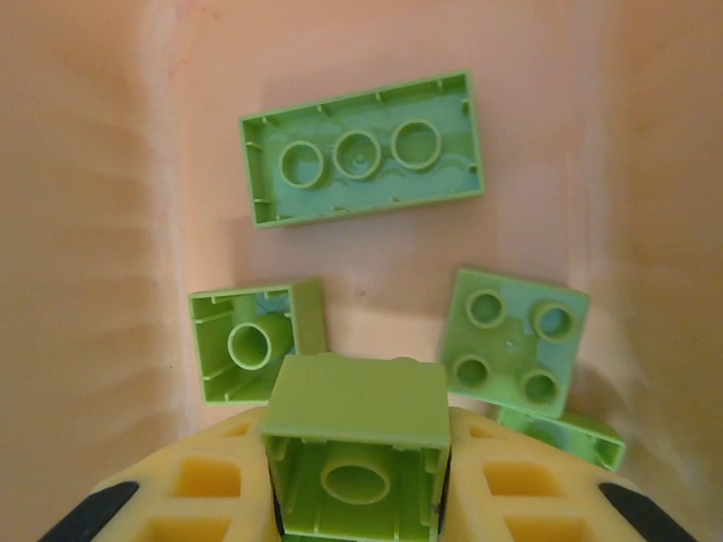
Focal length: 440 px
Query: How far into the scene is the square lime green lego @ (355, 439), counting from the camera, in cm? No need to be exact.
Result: 7 cm
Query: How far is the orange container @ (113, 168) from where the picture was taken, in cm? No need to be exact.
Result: 14 cm
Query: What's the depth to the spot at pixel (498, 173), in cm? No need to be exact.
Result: 12 cm
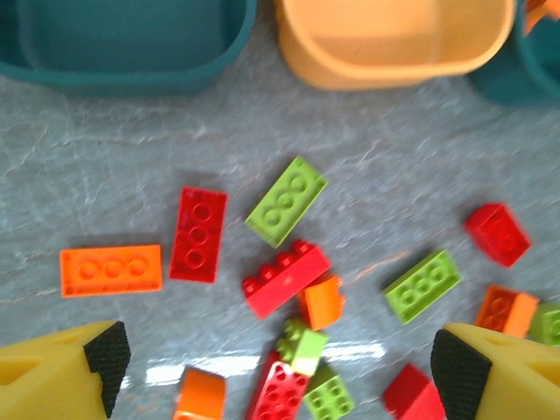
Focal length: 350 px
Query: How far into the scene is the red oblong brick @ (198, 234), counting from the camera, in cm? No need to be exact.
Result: 24 cm
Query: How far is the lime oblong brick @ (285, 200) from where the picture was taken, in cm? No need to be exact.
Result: 26 cm
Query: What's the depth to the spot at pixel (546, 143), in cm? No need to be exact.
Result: 32 cm
